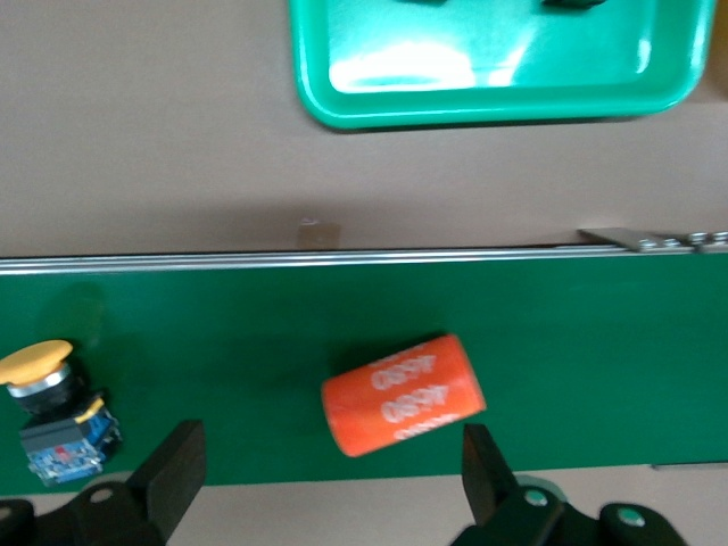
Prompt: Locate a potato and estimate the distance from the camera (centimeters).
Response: There isn't a potato in this view.

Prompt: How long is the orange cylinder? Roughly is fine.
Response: About 8 cm

